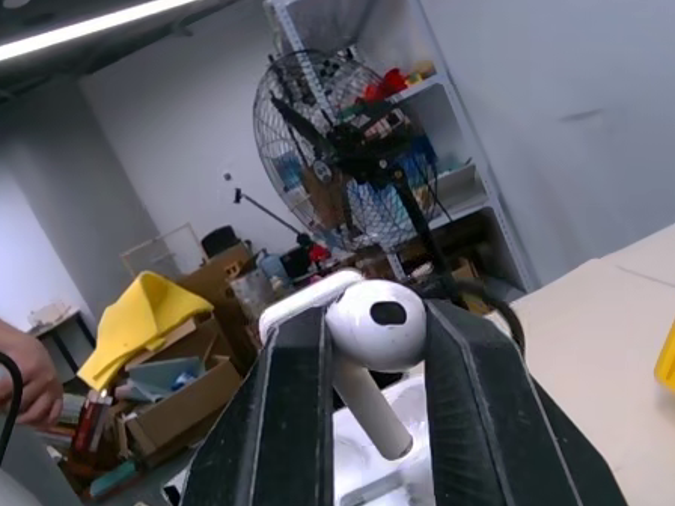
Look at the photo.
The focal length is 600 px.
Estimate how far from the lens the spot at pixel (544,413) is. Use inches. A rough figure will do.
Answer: About 3 in.
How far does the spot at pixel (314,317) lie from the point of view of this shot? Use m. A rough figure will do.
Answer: Approximately 0.09 m.
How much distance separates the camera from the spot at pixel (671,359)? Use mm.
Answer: Roughly 382 mm from the viewpoint.
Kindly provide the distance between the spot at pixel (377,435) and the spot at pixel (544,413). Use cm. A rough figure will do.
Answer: 8 cm or so.
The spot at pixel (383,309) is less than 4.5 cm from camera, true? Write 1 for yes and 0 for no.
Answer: 0
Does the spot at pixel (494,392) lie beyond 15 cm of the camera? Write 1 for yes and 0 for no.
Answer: 0
